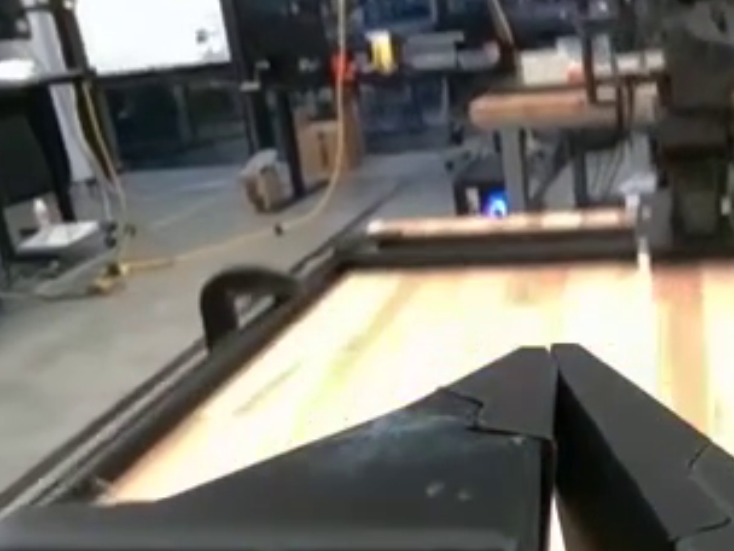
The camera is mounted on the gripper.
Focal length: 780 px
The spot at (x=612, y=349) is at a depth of 58 centimeters.
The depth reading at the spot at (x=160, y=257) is 415 centimeters.
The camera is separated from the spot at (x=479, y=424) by 8 centimeters.
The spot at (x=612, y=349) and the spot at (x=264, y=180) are 457 centimeters apart.
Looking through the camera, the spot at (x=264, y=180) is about 503 centimeters away.
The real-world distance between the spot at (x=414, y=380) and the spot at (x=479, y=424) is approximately 51 centimeters.
